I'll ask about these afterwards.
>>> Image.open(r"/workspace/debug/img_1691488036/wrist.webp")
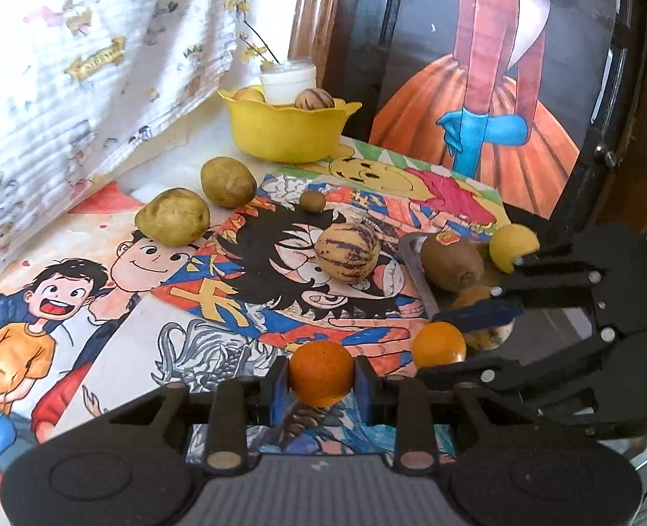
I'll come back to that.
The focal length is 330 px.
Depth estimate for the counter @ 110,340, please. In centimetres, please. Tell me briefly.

Looks like 17.4 cm.

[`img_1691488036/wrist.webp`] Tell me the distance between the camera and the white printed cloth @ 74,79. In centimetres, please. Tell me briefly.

Maybe 17.2 cm.

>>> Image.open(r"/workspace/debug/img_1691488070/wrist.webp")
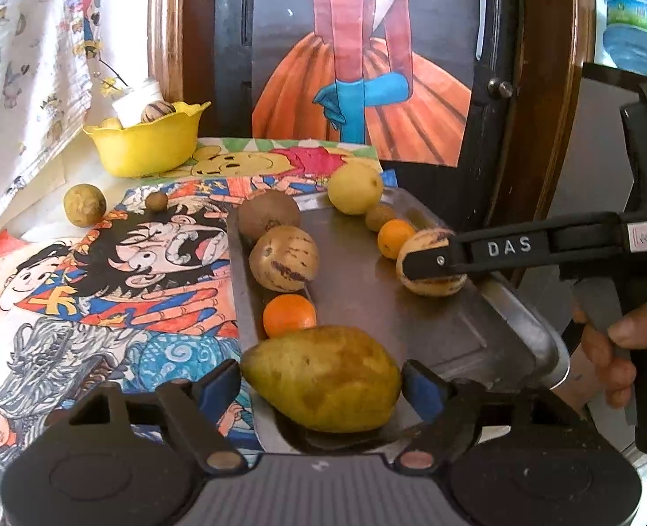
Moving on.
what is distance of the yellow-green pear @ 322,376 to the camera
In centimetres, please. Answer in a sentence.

Its depth is about 11.1 cm.

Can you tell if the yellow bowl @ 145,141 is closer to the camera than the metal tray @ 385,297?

No

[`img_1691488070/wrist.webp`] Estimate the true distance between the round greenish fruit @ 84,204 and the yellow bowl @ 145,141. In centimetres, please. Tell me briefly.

~15.0 cm

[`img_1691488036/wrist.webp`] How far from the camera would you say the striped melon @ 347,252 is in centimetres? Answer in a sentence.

That's 24.7 cm.

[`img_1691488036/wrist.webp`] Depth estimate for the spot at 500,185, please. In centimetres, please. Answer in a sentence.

Its depth is about 80.4 cm.

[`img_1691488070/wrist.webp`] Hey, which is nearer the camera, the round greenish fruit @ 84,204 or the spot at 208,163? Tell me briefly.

Should be the round greenish fruit @ 84,204.

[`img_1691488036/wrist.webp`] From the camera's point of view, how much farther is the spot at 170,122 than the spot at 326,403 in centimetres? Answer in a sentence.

The spot at 170,122 is 20.7 cm farther back.

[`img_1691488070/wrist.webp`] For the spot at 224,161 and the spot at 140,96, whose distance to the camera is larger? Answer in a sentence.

The farther one is the spot at 224,161.

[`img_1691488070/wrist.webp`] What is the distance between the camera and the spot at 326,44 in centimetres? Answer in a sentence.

It's about 68.9 cm away.

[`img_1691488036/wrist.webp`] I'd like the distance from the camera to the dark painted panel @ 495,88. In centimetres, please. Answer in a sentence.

It's roughly 66.1 cm from the lens.

